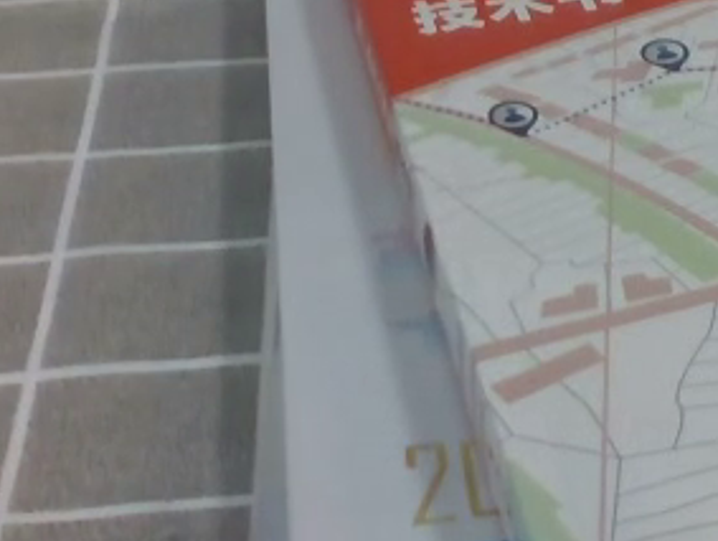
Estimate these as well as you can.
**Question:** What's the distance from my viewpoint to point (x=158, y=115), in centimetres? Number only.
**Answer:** 40.3

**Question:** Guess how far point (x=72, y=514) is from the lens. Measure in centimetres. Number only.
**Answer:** 30.1

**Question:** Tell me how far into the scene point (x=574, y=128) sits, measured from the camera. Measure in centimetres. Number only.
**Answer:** 32.1

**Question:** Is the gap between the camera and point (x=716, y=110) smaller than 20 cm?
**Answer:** Nope.

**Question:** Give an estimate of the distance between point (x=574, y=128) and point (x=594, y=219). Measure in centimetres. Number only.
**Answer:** 3.1

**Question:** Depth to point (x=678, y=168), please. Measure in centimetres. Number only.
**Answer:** 30.5

